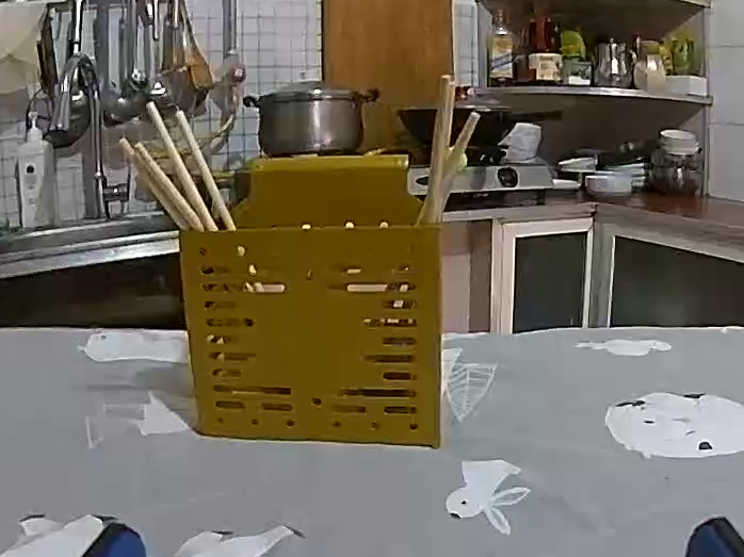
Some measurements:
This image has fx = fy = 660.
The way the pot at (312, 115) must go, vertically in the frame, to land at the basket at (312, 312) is down.
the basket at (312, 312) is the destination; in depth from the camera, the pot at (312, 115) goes closer
